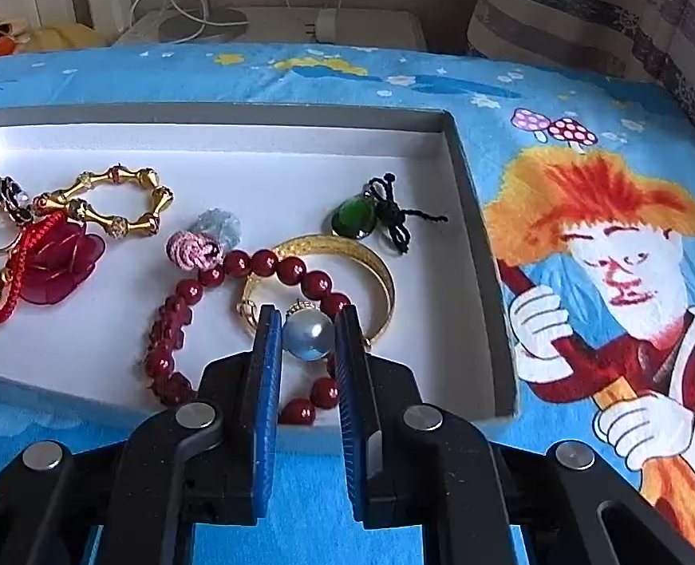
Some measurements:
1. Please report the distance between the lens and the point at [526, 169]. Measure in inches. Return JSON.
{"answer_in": 10.7}
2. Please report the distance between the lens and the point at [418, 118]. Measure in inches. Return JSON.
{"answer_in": 10.0}
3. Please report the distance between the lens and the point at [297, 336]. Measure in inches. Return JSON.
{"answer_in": 5.0}
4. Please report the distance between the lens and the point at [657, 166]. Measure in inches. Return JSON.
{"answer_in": 11.4}
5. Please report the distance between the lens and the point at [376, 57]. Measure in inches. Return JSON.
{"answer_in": 13.8}
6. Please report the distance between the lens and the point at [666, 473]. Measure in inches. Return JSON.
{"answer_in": 6.3}
